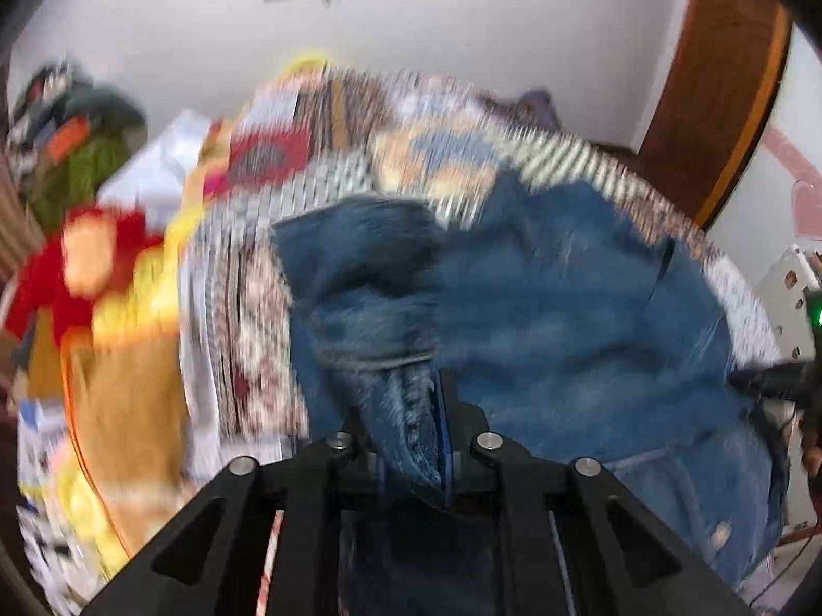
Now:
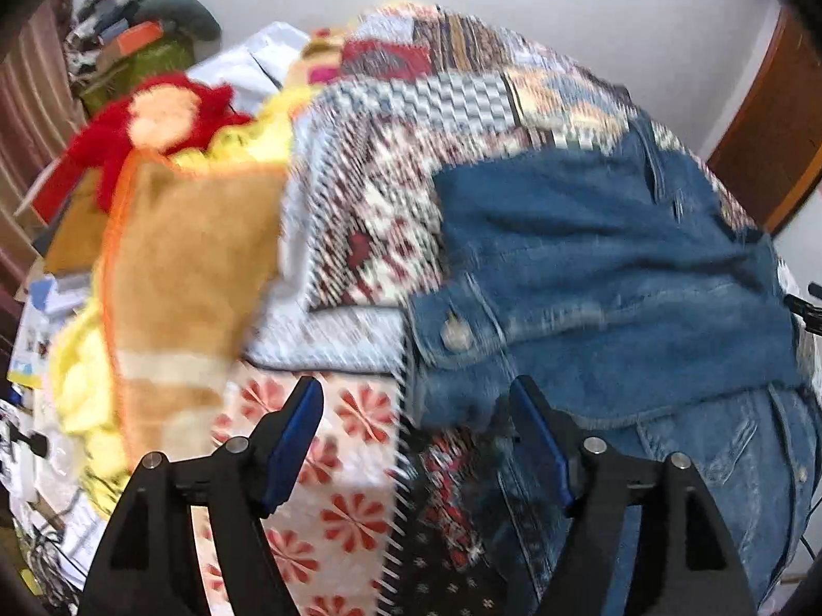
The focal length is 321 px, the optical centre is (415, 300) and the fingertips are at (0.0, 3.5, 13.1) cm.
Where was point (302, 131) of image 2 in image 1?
[184, 282]
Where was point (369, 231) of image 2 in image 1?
[244, 377]
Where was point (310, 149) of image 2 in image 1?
[192, 301]
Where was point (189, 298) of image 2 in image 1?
[132, 448]
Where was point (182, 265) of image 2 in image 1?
[121, 425]
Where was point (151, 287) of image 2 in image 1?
[106, 443]
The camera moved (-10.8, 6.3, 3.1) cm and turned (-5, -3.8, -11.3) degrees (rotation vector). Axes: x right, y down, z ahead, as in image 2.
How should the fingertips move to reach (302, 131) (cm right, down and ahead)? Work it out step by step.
Same point in image 1: (184, 282)
Lens distortion: too large to triangulate
Depth ≈ 24.6 cm
Right of the camera ≈ -10.2 cm
Down from the camera ≈ -15.1 cm
Offset = (right, down, depth) - fingertips = (-10.2, -15.1, 24.6) - (0.0, 3.5, 13.1) = (-10.2, -18.6, 11.5) cm
Would closing now pinch that exact spot? no
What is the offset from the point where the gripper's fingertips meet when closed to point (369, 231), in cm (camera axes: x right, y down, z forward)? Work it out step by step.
Same point in image 1: (244, 377)
Lens distortion: too large to triangulate
Depth ≈ 24.0 cm
Right of the camera ≈ -3.6 cm
Down from the camera ≈ -5.2 cm
Offset = (right, down, depth) - fingertips = (-3.6, -5.2, 24.0) - (0.0, 3.5, 13.1) = (-3.6, -8.7, 10.9) cm
Would closing now pinch that exact spot? no
